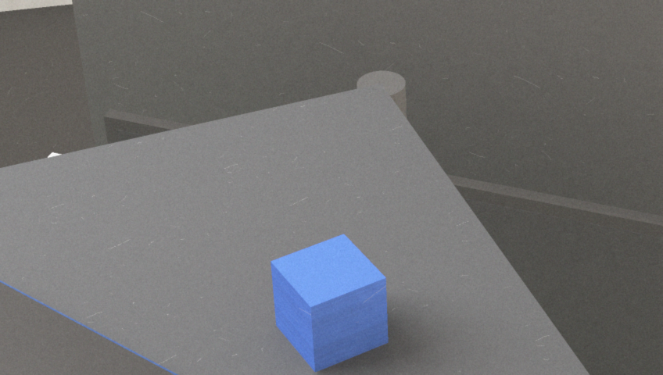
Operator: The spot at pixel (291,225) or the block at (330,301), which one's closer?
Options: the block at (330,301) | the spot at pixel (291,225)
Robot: the block at (330,301)
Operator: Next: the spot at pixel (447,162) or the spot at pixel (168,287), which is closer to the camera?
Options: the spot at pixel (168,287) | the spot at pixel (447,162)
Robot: the spot at pixel (168,287)
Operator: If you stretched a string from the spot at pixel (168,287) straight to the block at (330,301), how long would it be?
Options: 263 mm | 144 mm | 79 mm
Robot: 79 mm
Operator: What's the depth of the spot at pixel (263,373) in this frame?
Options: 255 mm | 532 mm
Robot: 532 mm
